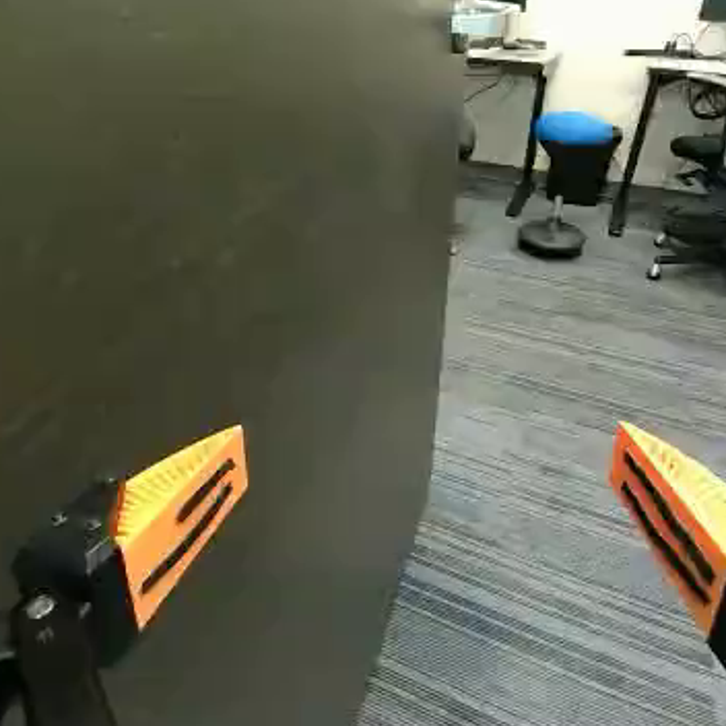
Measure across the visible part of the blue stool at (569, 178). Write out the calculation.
Actual span ~ 61.2 cm
Opposite edges: (558, 257), (580, 112)
Span in the image = sqrt((580 - 558)**2 + (257 - 112)**2) = 147 px
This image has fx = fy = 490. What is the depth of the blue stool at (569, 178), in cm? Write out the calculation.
Depth = focal length * actual span / span in the image = 490 * 61.2 / 147 = 204.0 cm
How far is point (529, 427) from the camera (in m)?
1.420
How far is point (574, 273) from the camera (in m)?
2.201
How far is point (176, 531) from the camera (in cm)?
14.5
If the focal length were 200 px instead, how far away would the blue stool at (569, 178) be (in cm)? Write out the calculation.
Depth = focal length * actual span / span in the image = 200 * 61.2 / 147 = 83.3 cm
